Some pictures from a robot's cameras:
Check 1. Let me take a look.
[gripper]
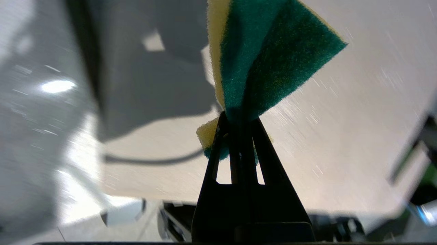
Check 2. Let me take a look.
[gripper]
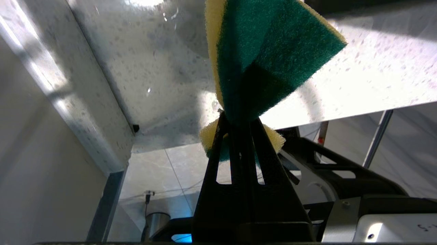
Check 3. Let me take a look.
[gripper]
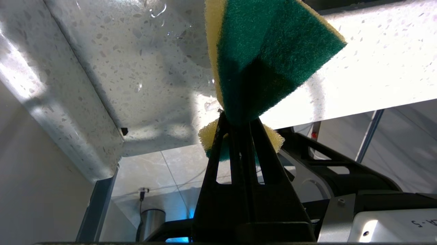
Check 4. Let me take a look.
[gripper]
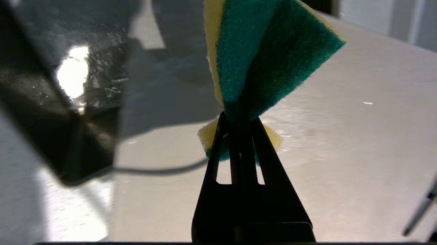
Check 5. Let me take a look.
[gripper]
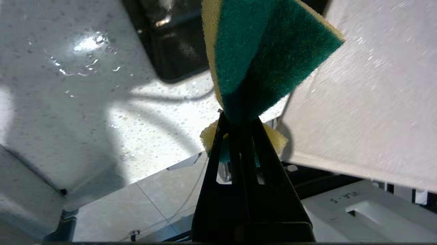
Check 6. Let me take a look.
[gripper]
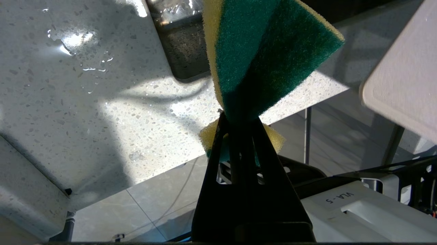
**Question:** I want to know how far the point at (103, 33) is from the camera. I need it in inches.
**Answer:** 7.0

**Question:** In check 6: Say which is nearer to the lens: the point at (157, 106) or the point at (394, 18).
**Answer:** point at (157, 106)

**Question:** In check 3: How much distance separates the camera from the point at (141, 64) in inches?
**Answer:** 6.2

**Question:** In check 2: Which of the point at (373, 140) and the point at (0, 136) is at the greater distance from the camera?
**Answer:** point at (373, 140)

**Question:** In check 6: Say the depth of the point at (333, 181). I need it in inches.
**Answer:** 18.0

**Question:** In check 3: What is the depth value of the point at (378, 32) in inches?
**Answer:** 6.5

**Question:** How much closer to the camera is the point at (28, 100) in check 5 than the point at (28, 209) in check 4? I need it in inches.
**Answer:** 2.9

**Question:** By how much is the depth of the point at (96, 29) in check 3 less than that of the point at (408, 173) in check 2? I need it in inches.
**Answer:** 21.8

